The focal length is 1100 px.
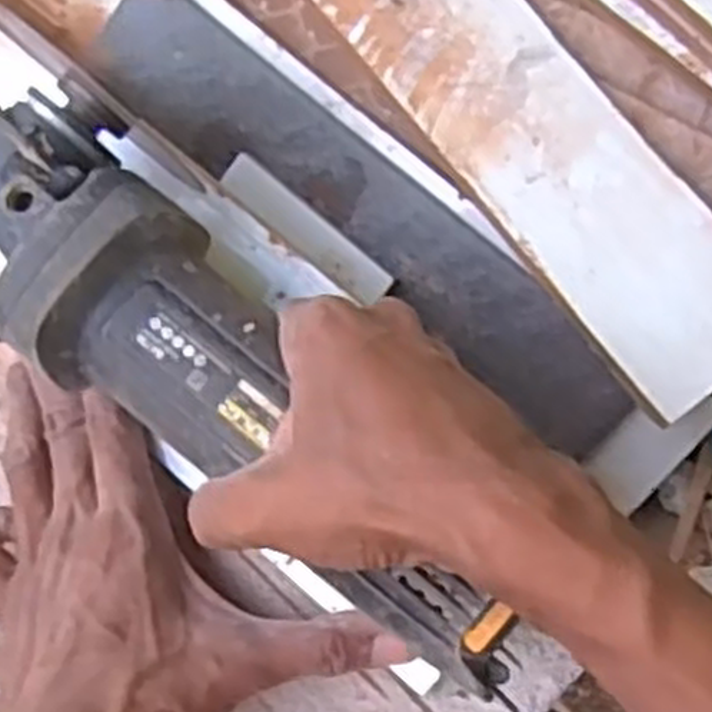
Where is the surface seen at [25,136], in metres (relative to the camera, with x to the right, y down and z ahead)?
(-0.114, -0.076, 0.385)

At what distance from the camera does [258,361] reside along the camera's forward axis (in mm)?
368

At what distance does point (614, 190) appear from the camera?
46.0 cm

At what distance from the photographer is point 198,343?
14.48 inches

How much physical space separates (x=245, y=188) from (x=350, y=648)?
20.8 cm

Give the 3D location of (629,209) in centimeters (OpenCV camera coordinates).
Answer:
(11.7, -6.3, 45.9)

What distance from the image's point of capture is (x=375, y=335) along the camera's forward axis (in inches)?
13.70

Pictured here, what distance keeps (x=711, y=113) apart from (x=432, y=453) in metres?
0.259

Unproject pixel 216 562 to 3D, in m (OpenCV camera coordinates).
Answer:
(-0.054, 0.080, 0.430)

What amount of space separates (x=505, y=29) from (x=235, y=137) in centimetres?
13.1

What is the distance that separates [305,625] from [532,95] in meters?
0.243

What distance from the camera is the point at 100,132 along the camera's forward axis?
1.352 ft

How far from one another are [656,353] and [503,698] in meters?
0.149

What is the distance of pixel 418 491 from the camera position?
31.0cm

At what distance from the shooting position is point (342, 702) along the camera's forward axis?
42.4 cm

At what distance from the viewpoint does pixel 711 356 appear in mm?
441

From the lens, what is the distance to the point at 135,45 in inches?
19.93
